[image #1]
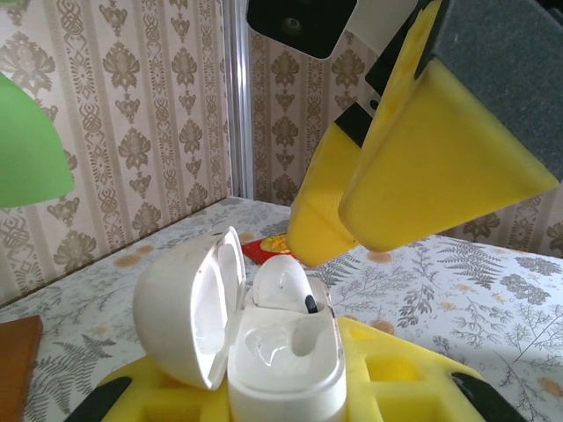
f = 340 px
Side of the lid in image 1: left.
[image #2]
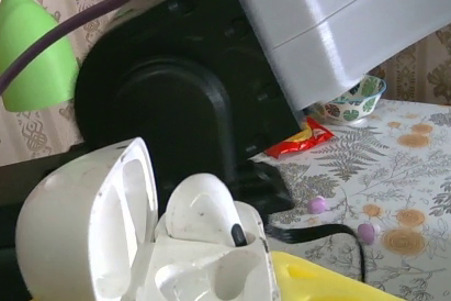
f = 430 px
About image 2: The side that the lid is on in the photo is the left.
